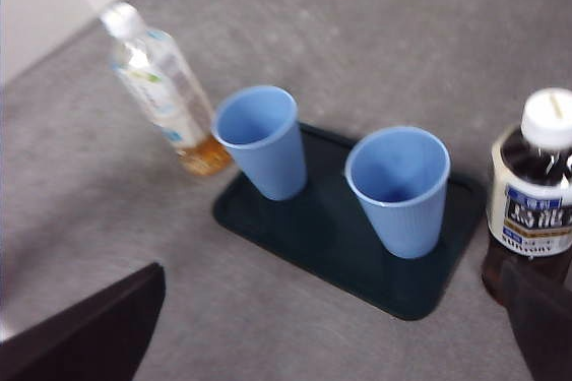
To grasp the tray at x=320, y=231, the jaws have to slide left.
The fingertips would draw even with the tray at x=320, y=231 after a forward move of thirty-one centimetres.
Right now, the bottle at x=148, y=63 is thirty-eight centimetres from the gripper tips.
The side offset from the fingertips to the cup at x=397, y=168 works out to six centimetres to the right.
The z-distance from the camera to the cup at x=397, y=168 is forty-two centimetres.
